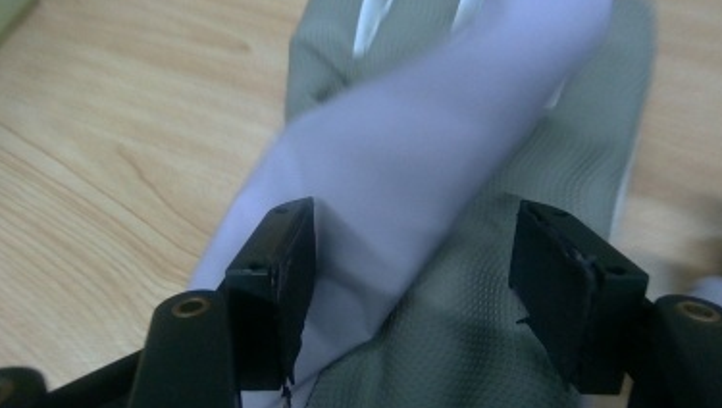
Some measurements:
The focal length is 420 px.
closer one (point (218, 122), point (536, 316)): point (536, 316)
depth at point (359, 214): 3.8 inches
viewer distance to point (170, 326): 2.4 inches
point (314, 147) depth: 3.8 inches
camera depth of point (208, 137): 6.1 inches
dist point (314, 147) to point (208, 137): 3.0 inches
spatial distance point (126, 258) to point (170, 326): 3.8 inches
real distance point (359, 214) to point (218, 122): 3.4 inches
